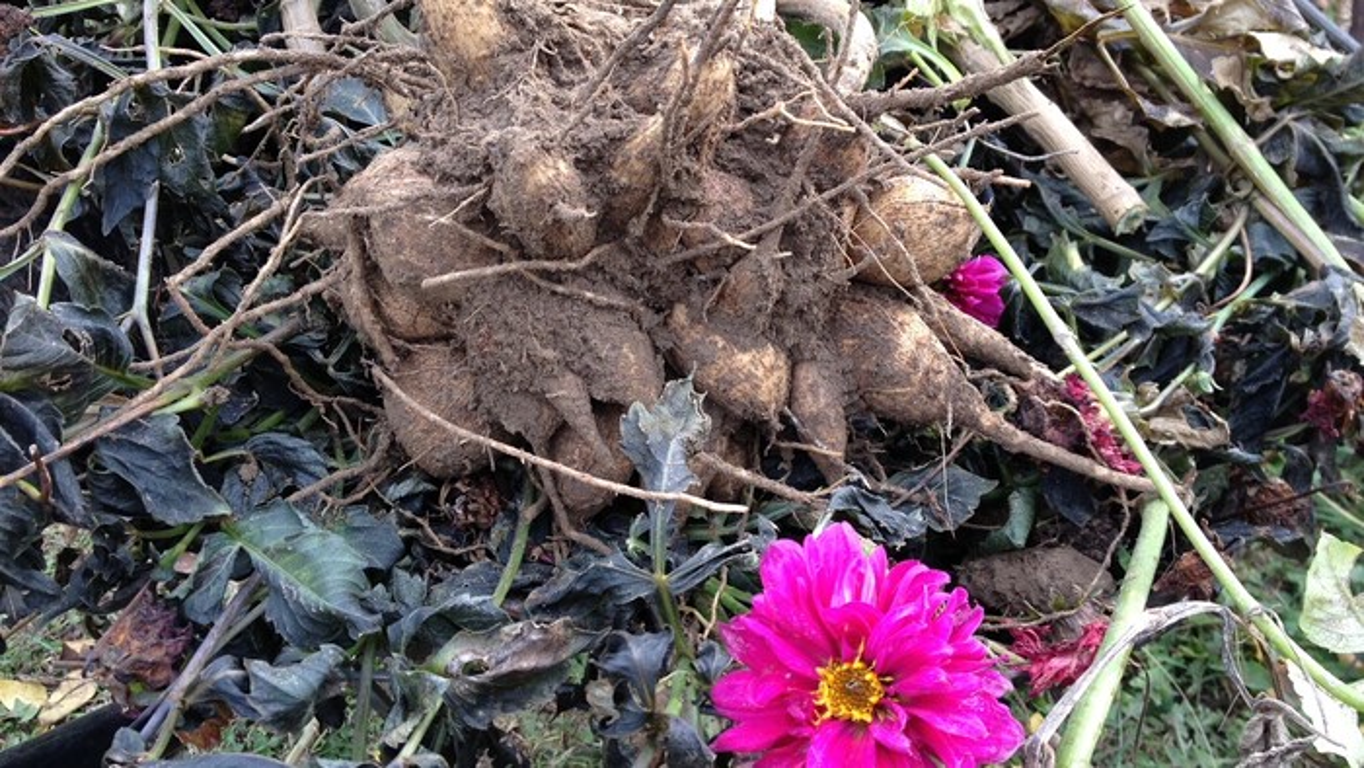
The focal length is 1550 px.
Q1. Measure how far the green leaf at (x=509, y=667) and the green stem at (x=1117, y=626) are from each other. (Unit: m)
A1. 0.244 meters

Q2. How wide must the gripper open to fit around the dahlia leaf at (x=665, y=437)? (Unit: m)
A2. 0.030 meters

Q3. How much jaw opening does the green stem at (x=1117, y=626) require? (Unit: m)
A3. 0.012 meters

